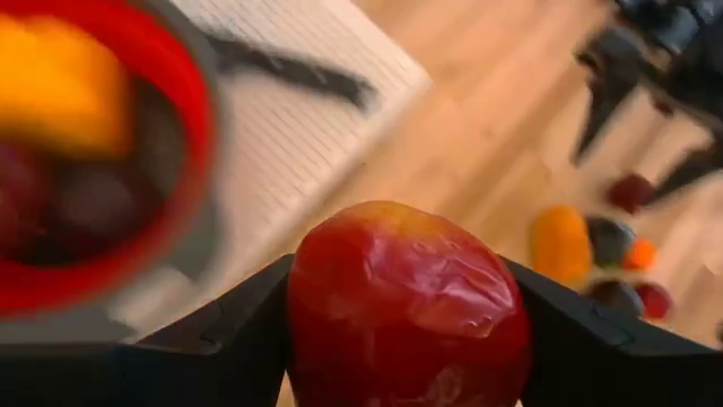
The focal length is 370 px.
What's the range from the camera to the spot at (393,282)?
7.3 centimetres.

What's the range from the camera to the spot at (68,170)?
21.0 centimetres.

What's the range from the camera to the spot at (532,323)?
7.9 centimetres.

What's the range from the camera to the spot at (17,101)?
17.2 centimetres.

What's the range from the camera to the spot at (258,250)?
26.2 centimetres.

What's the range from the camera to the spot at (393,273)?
7.4 centimetres.

